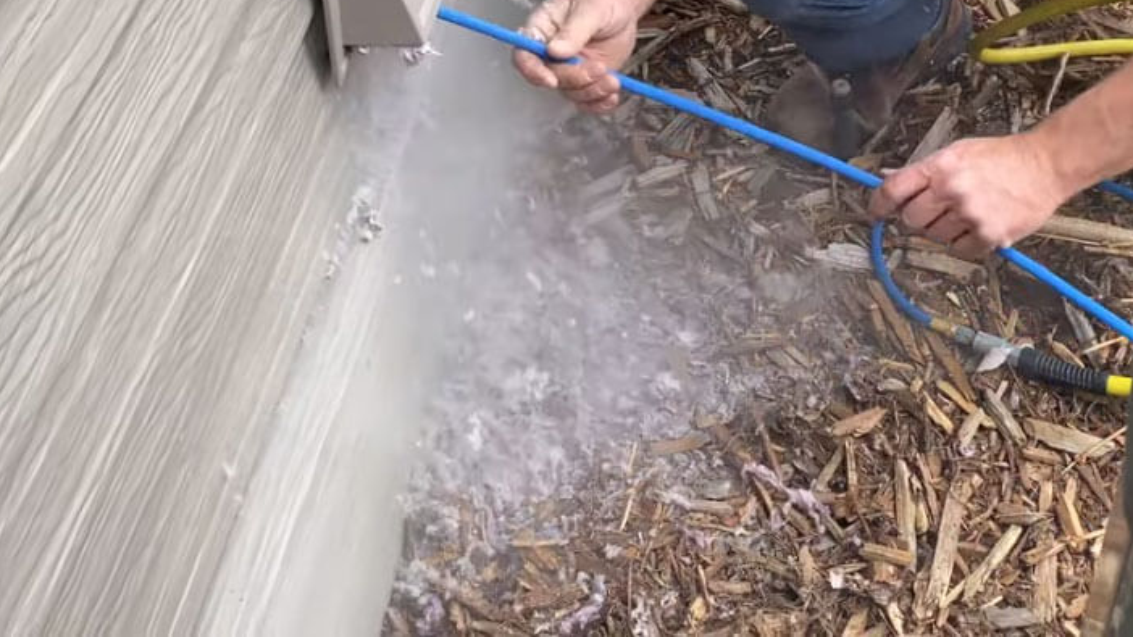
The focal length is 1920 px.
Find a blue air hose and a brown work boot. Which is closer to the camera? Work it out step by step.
Blue air hose: at (833, 168), depth: about 184.1 cm
Brown work boot: at (862, 89), depth: about 215.0 cm
Comparison: 184.1 < 215.0
Closer to the camera: blue air hose
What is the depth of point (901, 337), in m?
2.020
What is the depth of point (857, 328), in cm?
202.7
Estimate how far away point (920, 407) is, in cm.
196.4
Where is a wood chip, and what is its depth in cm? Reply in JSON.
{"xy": [948, 542], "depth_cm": 186.5}
